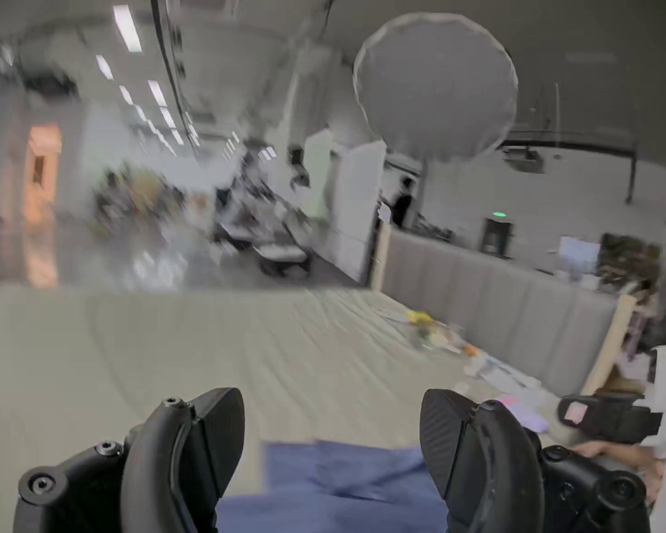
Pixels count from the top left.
depth order pixel (357, 389) vs pixel (297, 189) - farther: pixel (297, 189)
lens-to-pixel (340, 409) distance: 0.5 m
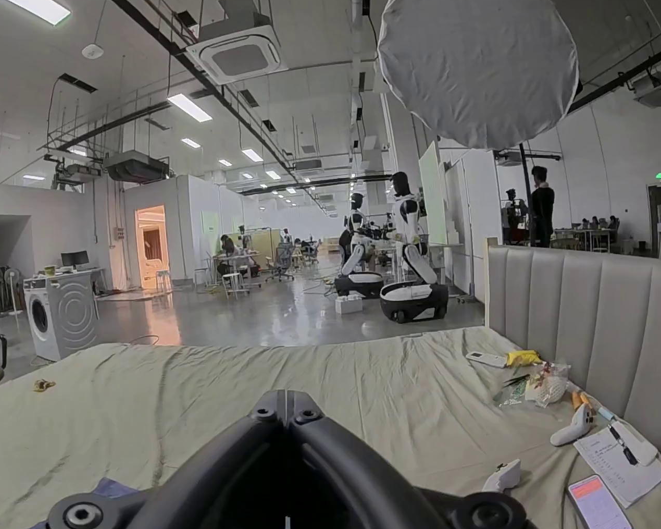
depth order pixel (528, 271) vs pixel (361, 108) - farther: pixel (361, 108)
lens-to-pixel (297, 161) distance: 8.8 m
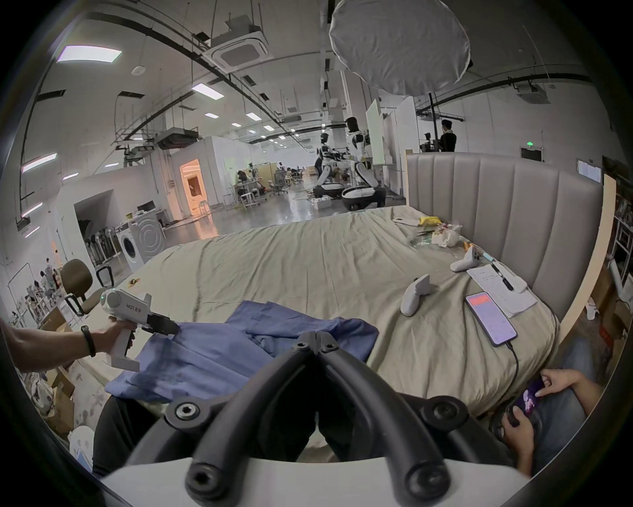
depth order pixel (356, 291) vs pixel (279, 199) - farther: pixel (279, 199)
lens-to-pixel (241, 190) distance: 6.2 m
